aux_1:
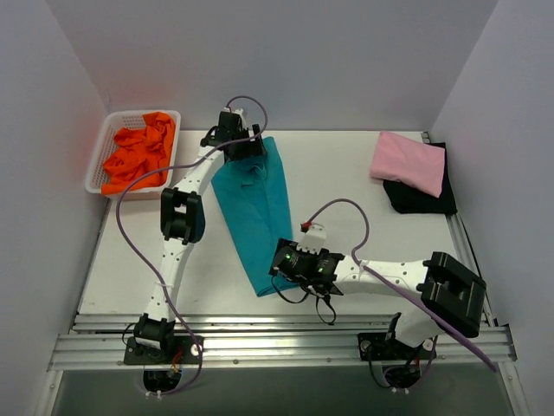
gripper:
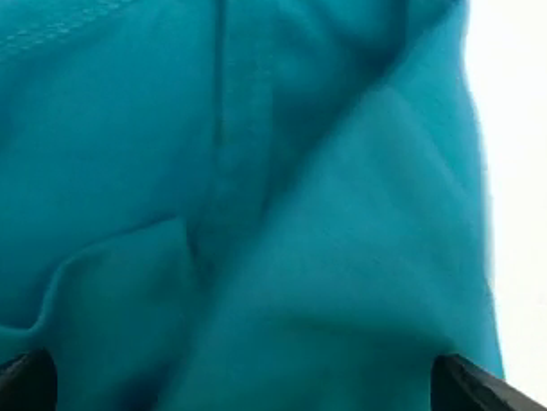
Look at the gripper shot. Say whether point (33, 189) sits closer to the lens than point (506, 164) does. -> Yes.
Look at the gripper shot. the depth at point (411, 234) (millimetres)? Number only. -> 170
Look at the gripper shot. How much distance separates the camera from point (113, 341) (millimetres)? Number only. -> 167
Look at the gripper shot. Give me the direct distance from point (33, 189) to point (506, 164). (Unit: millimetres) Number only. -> 143
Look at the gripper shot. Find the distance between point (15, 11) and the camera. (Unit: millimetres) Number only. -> 164
